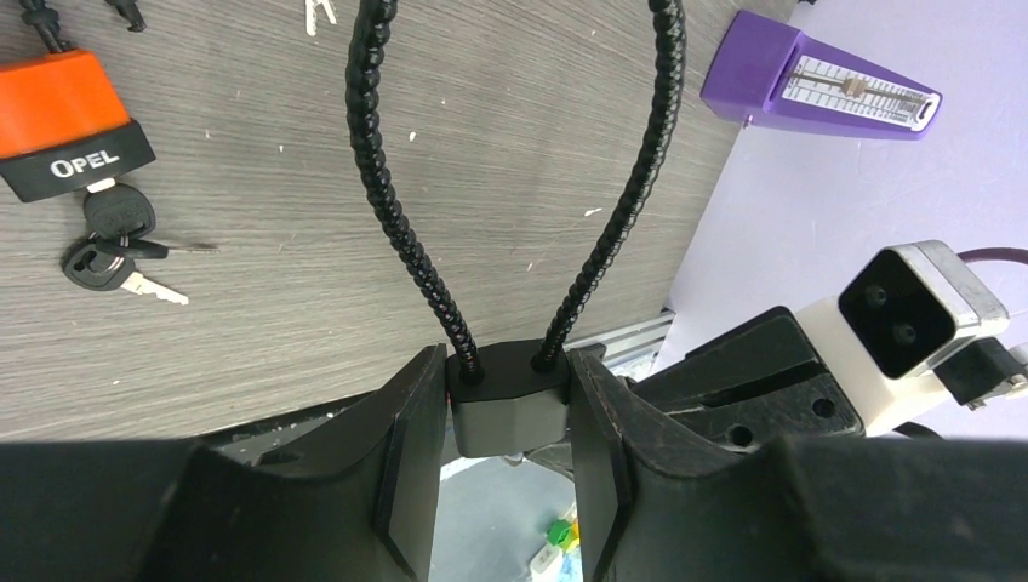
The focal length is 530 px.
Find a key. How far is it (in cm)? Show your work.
Location: (119, 212)
Edges: (118, 184), (120, 234)
Apparent span = √((120 − 118)² + (234 − 184)²) = 50 px
True span ≈ 2.0 cm
Distance from the camera = focal length × true span ÷ apparent span = 530 × 2.0 ÷ 50 = 21.2 cm
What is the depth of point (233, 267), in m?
0.27
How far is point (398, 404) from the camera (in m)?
0.10
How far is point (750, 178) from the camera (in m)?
0.71
